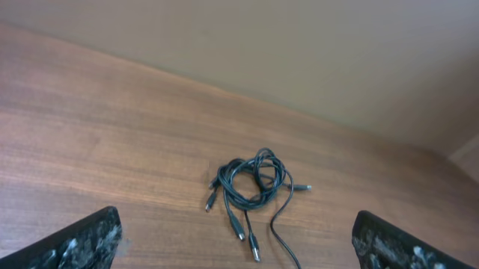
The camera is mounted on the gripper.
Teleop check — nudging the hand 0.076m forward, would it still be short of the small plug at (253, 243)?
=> yep
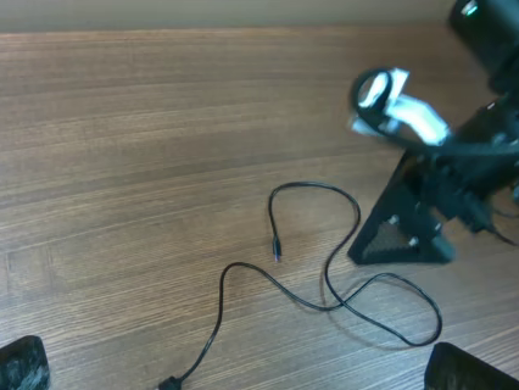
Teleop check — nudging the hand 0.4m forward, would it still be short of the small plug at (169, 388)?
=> nope
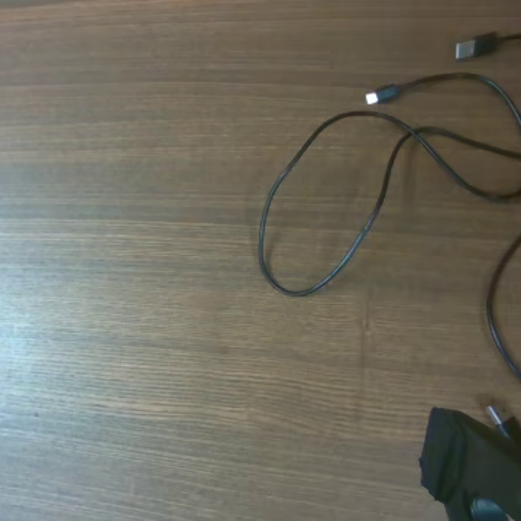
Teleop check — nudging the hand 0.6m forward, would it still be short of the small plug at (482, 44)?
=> nope
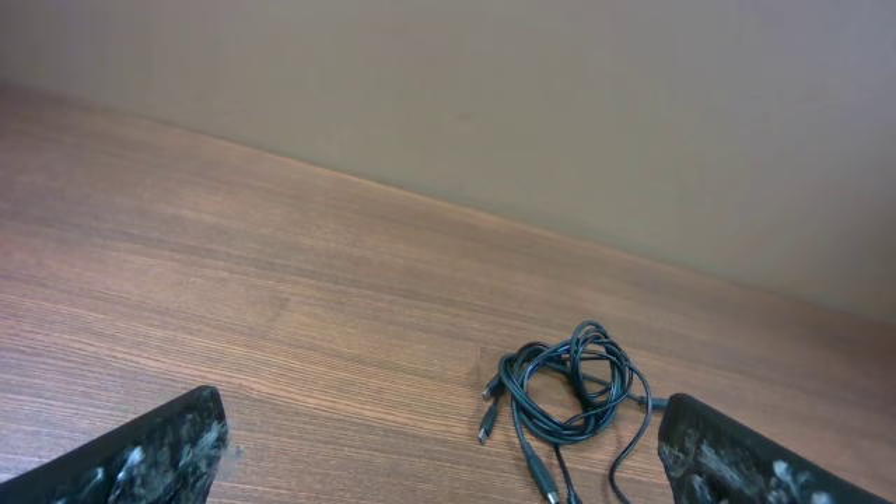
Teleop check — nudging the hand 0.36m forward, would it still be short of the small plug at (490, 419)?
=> nope
